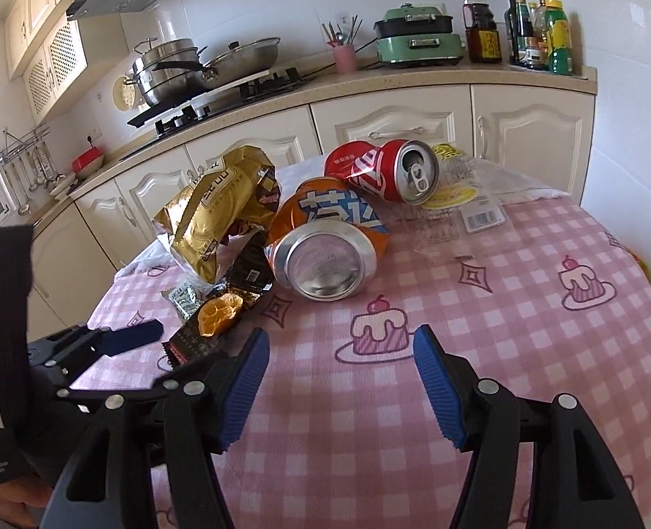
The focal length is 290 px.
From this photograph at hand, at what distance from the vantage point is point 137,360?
20.1cm

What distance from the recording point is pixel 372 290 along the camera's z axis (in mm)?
201

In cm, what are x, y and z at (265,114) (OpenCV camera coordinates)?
(-15.9, -38.9, 67.0)

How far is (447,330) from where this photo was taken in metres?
0.160

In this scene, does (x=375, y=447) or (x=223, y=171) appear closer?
(x=375, y=447)

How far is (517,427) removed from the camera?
55mm

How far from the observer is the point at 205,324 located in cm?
18.9

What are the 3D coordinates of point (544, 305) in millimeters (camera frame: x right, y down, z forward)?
(142, 28, 147)

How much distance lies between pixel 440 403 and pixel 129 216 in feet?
4.133

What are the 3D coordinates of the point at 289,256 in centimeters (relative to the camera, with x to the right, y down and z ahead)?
(-2.2, -0.5, 17.7)

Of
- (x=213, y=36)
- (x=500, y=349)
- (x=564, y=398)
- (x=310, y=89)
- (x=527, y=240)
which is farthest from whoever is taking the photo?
(x=213, y=36)

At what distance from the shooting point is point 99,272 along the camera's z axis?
1.130 meters

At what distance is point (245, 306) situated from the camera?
201 millimetres

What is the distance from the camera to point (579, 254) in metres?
0.164

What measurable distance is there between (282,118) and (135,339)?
2.161ft

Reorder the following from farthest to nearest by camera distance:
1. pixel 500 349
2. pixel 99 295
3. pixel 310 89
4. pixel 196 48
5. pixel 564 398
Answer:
pixel 99 295, pixel 196 48, pixel 310 89, pixel 500 349, pixel 564 398

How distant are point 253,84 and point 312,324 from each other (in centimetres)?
99.2

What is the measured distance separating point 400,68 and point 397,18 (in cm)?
16.0

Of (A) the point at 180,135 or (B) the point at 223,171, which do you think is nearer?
(B) the point at 223,171

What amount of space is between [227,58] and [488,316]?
0.977m

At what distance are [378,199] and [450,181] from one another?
0.220 feet

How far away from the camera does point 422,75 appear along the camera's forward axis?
1.787 feet
